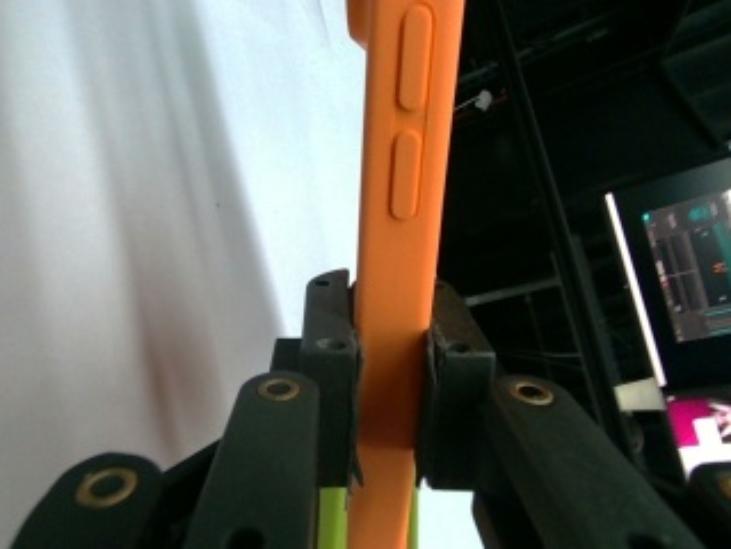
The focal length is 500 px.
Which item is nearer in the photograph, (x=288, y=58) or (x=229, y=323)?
(x=229, y=323)

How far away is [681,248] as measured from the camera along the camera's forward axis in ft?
4.55

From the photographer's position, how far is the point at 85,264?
0.450ft

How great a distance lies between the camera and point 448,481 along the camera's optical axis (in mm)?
79

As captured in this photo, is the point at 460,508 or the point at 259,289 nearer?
the point at 259,289

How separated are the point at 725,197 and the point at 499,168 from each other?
1.844 feet

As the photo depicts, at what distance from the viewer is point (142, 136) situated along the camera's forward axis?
170 millimetres

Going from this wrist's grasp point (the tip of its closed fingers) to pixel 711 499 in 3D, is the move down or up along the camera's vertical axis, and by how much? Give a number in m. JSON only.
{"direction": "down", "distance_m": 0.017}

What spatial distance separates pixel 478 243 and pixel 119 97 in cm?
148.8

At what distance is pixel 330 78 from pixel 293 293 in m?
0.19

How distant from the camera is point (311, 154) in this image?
29.3cm

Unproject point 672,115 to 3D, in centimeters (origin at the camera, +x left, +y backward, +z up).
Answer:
(-80.7, -137.0, 42.0)

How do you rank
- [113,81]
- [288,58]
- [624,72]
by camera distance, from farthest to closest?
[624,72] > [288,58] > [113,81]

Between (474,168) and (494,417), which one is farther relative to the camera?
(474,168)

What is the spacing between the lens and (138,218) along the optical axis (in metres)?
0.16

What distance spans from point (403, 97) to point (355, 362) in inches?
1.49

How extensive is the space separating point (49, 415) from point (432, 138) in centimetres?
11.4

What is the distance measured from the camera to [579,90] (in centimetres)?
145.5

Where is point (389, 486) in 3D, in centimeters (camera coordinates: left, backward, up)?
(-0.4, -8.7, -3.7)

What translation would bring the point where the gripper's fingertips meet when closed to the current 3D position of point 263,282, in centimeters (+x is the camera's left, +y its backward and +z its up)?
(4.5, -10.4, 0.3)

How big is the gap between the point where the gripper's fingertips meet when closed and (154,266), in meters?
0.09

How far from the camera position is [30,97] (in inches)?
5.24

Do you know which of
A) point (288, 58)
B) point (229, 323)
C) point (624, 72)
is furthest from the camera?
point (624, 72)

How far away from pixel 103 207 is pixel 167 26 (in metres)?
0.10

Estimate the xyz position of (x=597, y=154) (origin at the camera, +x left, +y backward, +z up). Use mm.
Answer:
(-633, -1414, 330)

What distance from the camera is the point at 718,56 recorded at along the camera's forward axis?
1.59 metres

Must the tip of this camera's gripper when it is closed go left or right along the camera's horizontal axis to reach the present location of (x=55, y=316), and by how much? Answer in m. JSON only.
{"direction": "left", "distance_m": 0.082}
